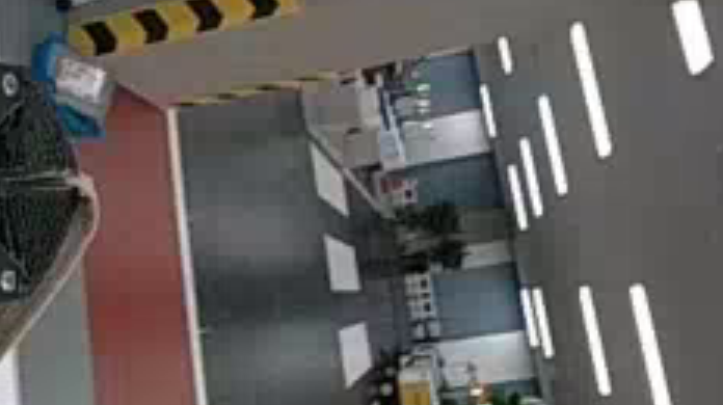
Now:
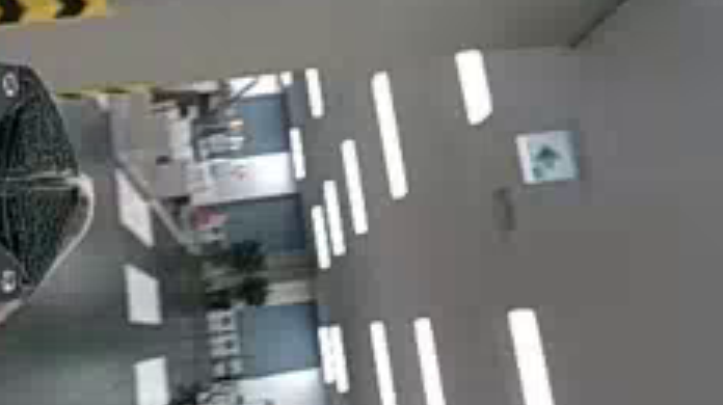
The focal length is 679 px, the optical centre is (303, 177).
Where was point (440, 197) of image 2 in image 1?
[655, 157]
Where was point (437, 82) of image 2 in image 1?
[647, 29]
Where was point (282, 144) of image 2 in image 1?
[471, 103]
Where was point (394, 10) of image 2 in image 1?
out of view
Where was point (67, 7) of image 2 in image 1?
[259, 9]
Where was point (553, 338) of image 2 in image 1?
out of view
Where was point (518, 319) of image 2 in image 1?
out of view
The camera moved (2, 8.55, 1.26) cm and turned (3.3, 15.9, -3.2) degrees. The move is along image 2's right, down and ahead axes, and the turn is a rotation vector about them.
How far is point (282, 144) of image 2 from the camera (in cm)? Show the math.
Match in image 1: (471, 103)
Lens distortion: small
Without the rotation = (471, 103) rotated by (-3.3, -15.9, 3.2) degrees = (282, 148)
Parallax in y = 148 - 144 = 4 px, too small to triangulate
Depth by eye ≈ 1318.5 cm
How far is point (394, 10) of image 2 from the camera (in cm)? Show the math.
Match in image 1: out of view, so can't triangulate
Depth by eye ≈ 245.6 cm
